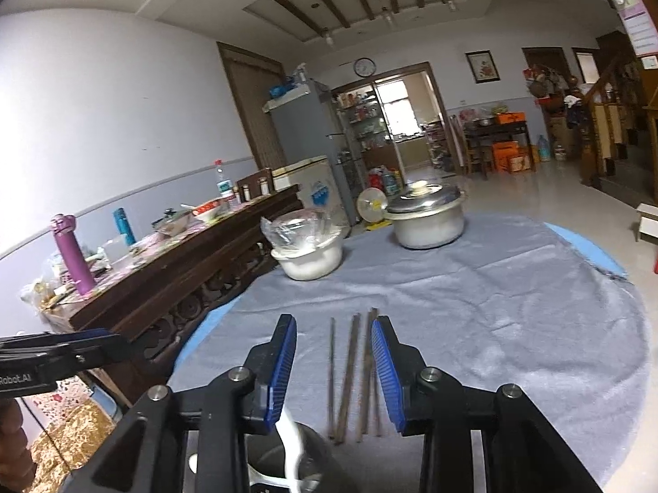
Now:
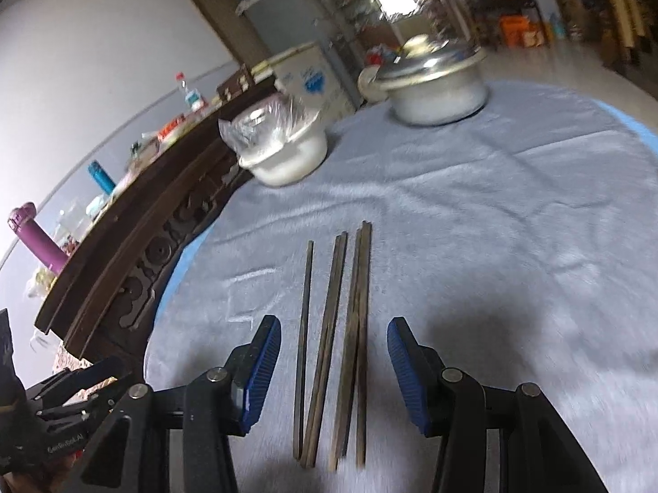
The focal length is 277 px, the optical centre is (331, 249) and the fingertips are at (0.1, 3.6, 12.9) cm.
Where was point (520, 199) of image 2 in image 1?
[475, 295]
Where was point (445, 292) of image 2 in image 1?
[424, 344]
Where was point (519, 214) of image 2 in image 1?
[473, 303]
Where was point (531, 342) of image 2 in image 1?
[477, 363]
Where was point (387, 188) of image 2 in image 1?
[389, 289]
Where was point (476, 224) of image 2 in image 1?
[446, 309]
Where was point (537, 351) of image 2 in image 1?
[481, 367]
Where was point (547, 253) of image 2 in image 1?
[489, 321]
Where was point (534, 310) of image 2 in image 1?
[478, 349]
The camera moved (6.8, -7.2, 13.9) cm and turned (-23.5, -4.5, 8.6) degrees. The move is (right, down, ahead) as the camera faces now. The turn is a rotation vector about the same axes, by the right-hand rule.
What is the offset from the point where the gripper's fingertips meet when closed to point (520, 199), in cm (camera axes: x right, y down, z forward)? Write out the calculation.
In image 1: (475, 295)
Lens distortion: too large to triangulate
Estimated depth ≈ 22.0 cm
Right of the camera ≈ 18.5 cm
Down from the camera ≈ -4.9 cm
From the fingertips = (right, down, depth) - fingertips = (18.5, -4.9, 22.0) - (0.1, 3.6, 12.9) = (18.4, -8.5, 9.1) cm
Between the fingers? no
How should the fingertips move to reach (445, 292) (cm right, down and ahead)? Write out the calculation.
In image 1: (424, 344)
Lens distortion: too large to triangulate
Estimated depth ≈ 20.5 cm
Right of the camera ≈ 9.1 cm
Down from the camera ≈ 3.4 cm
From the fingertips = (right, down, depth) - fingertips = (9.1, 3.4, 20.5) - (0.1, 3.6, 12.9) = (9.0, -0.2, 7.6) cm
Between the fingers? no
